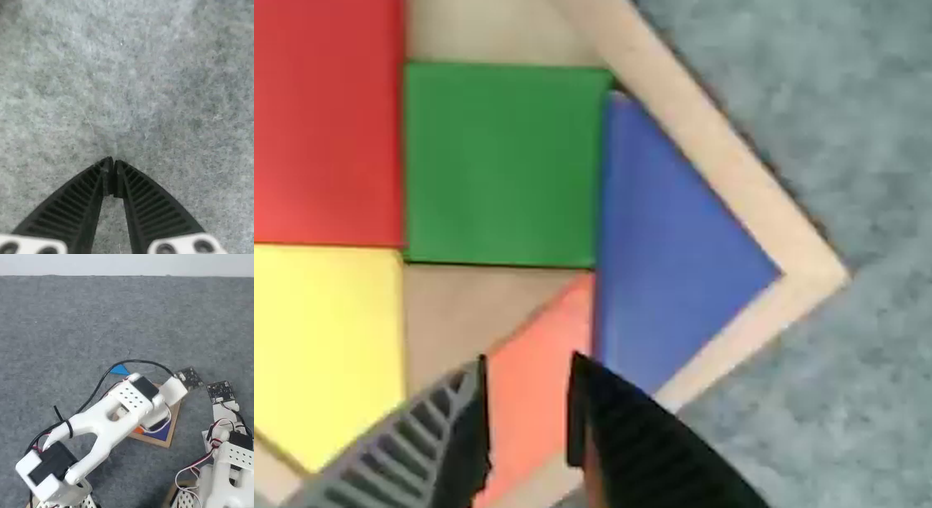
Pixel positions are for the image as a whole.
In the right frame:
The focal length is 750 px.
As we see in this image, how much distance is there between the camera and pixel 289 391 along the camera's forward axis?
14.7cm

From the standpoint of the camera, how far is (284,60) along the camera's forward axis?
12.4cm

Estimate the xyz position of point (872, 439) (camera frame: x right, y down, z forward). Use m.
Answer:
(0.060, 0.040, 0.164)

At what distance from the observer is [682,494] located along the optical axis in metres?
0.10

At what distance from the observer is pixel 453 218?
135 mm

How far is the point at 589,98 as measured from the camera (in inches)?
5.07

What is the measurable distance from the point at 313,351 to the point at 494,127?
0.06m

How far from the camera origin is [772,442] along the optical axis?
0.536ft

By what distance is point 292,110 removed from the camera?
127 millimetres

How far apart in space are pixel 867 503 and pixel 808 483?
0.050ft

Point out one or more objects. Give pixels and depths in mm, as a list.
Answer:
- red triangle [269,96]: 126 mm
- green square [502,162]: 132 mm
- yellow triangle [256,328]: 142 mm
- square wooden tray [793,280]: 142 mm
- dark blue triangle [678,251]: 139 mm

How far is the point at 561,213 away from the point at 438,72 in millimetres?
32

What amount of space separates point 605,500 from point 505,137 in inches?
2.56

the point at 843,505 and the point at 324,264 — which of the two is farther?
the point at 843,505

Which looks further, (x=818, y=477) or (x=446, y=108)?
(x=818, y=477)

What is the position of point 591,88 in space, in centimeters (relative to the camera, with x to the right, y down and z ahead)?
(0.0, -2.8, 12.8)

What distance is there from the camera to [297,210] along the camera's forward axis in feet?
0.44
